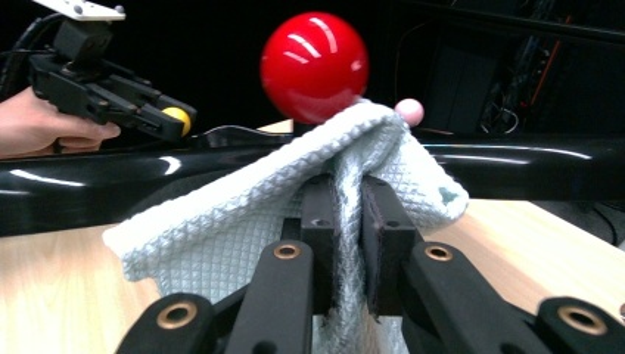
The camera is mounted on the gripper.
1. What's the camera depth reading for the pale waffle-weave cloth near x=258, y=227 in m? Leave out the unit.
0.109
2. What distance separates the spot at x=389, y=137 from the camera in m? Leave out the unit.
0.111
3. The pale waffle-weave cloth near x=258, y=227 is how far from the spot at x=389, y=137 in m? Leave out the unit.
0.054
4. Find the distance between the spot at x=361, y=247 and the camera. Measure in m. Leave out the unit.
0.089
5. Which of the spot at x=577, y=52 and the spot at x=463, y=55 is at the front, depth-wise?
spot at x=463, y=55
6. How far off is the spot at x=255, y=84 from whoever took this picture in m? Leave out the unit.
1.091
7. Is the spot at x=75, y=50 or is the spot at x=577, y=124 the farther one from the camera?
spot at x=577, y=124
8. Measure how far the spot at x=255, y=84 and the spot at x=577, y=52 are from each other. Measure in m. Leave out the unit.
1.367
